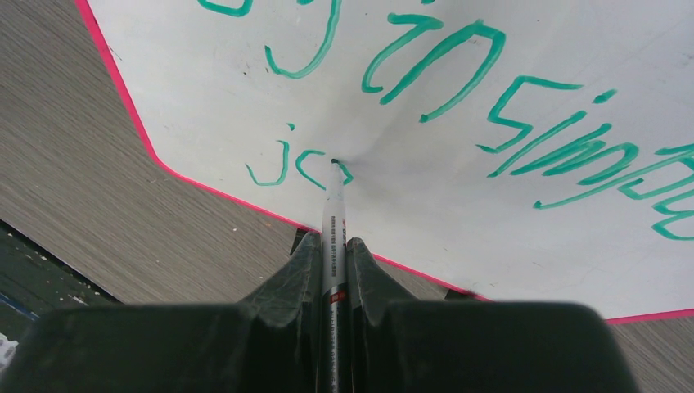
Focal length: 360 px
The camera sees point (x=350, y=342) at a depth of 4.1 inches.
Given point (x=584, y=116) and point (x=268, y=140), the farther one from the lens is point (x=268, y=140).
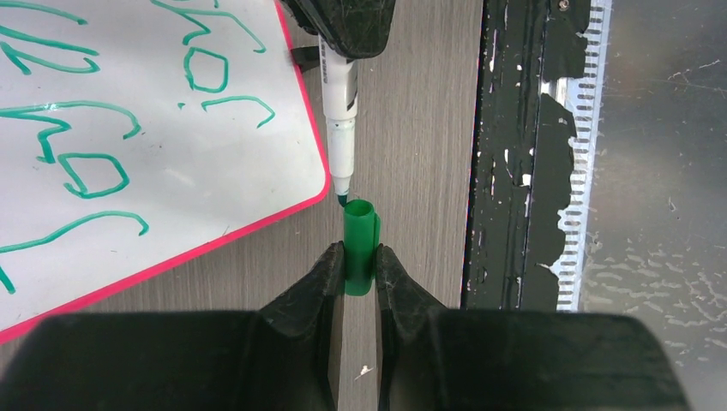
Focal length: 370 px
The camera sees point (x=298, y=260) at a depth of 14.9 inches.
Given point (x=324, y=271) and point (x=446, y=214), the farther one from the lens is point (x=446, y=214).
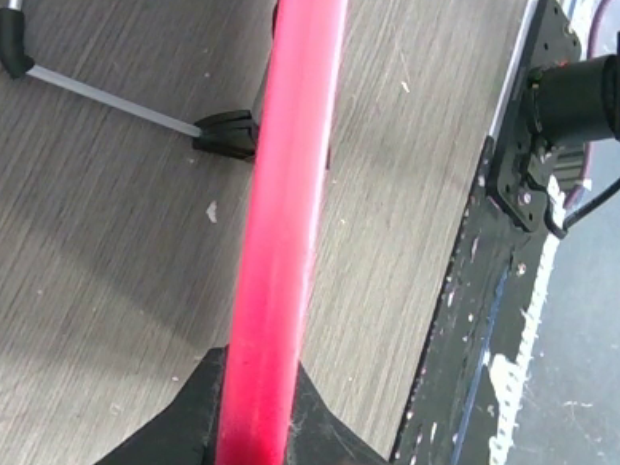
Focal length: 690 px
The camera sees point (x=0, y=35) at a depth of 10.5 inches.
Given point (x=11, y=432) and point (x=327, y=319), the farther one from the lens is point (x=327, y=319).
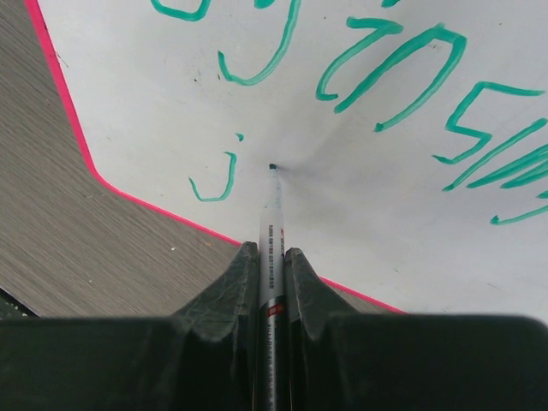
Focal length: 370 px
The camera sees point (x=287, y=44) at a depth of 5.0 inches.
Given point (x=228, y=258) and point (x=535, y=86), the farther one from the lens is point (x=228, y=258).
